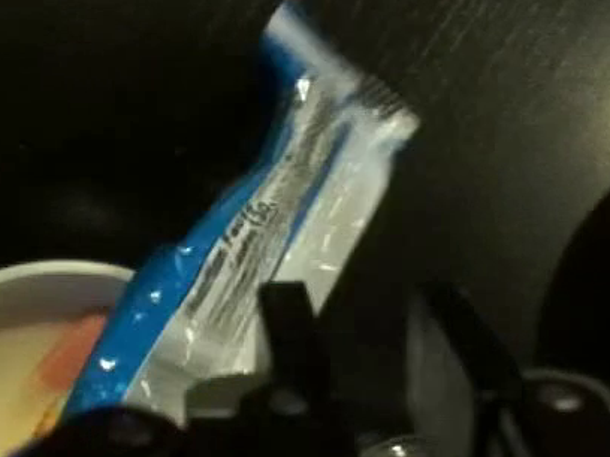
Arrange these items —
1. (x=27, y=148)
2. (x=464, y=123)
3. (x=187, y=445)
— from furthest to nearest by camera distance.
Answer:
(x=464, y=123) > (x=27, y=148) > (x=187, y=445)

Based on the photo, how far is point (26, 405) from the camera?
30.7cm

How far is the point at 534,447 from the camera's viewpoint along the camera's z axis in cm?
12.3

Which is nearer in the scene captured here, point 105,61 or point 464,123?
point 105,61

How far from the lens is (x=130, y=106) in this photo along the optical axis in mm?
320

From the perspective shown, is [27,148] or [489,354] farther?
[27,148]

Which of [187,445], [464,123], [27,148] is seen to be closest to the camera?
[187,445]

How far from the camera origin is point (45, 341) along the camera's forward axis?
30.5cm

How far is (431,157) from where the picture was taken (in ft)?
1.112

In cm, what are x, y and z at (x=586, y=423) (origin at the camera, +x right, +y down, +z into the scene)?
(3.1, 2.2, 12.8)

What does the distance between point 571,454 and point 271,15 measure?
0.223m

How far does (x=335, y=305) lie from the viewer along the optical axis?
340mm

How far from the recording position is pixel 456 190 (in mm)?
342

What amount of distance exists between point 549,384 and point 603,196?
0.738ft

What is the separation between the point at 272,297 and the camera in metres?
0.162

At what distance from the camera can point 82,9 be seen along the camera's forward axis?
31.3 cm

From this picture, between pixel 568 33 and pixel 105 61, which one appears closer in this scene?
pixel 105 61

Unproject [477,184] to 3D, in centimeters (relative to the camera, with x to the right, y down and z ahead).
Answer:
(5.2, -1.3, 34.3)

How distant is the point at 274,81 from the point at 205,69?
0.021m

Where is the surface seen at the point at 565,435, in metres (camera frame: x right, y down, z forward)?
(0.028, 0.023, 0.124)

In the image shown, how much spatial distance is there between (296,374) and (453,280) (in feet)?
0.704

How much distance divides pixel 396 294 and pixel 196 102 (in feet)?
0.281

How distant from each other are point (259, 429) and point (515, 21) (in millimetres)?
240
